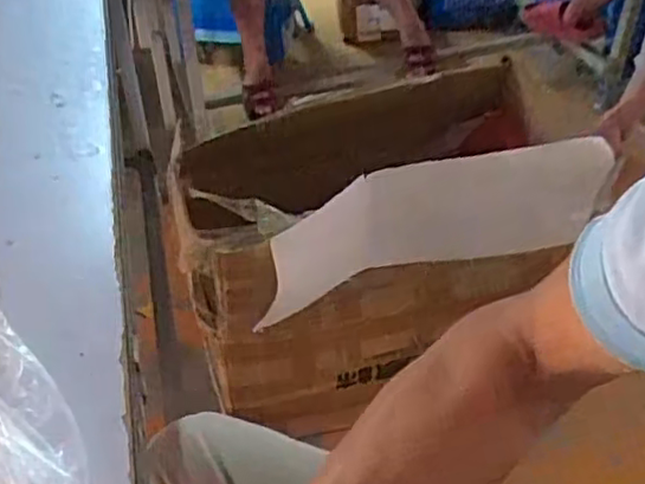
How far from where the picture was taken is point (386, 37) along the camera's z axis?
278.0 centimetres

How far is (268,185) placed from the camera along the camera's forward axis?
4.347ft

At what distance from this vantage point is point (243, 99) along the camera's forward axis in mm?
2153

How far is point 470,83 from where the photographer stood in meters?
1.413

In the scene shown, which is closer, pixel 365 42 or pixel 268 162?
pixel 268 162

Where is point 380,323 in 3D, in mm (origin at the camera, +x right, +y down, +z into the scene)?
(89, 130, 1162)

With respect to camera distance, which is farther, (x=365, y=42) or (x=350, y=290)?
(x=365, y=42)

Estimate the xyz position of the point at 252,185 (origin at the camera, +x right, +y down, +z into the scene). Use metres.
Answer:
(-0.127, -0.101, 1.303)

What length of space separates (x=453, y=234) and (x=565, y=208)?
19.4 cm

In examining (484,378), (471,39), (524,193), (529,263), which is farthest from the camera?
(471,39)

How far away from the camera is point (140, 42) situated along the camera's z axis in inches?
71.34

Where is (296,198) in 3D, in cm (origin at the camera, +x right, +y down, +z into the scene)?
(-5.1, -8.1, 137.4)

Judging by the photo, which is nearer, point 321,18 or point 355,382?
point 355,382

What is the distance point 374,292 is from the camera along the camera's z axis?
1.106 m

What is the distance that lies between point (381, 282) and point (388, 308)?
7.0 centimetres

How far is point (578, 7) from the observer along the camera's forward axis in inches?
106.27

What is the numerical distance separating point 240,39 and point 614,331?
7.363 ft

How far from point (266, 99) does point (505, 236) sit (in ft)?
3.772

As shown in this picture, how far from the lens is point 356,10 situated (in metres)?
2.548

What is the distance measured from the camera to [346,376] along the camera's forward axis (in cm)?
122.3

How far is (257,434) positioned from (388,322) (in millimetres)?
547

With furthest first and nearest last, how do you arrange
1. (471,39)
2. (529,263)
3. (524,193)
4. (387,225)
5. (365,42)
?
1. (365,42)
2. (471,39)
3. (529,263)
4. (524,193)
5. (387,225)

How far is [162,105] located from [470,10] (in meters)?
1.259
